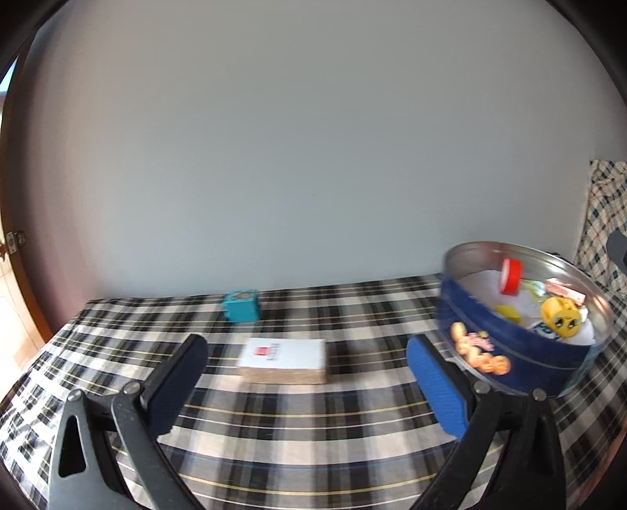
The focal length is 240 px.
Question: I want to know how far the spot at (216, 262) is from the camera. Tell me briefly.
Answer: Approximately 0.364 metres.

Question: Depth estimate for the spot at (262, 269), please. Answer in a sentence.
Answer: The camera is 0.369 metres from the spot at (262, 269).

Question: From the camera, how far is the spot at (114, 190)? Tell me briefly.
Answer: Roughly 0.315 metres.

Question: From where this photo was taken, how far away is the spot at (196, 449)? Answer in a sentence.
Answer: The spot at (196, 449) sits about 0.132 metres away.

Question: I'm trying to tell which is farther from the camera, the spot at (349, 455) or the spot at (451, 395). Answer in a sentence.
Answer: I'd go with the spot at (349, 455).

Question: dist the spot at (349, 455) to the spot at (451, 395)? Tell me briefly.
Answer: Best guess: 0.113 metres.

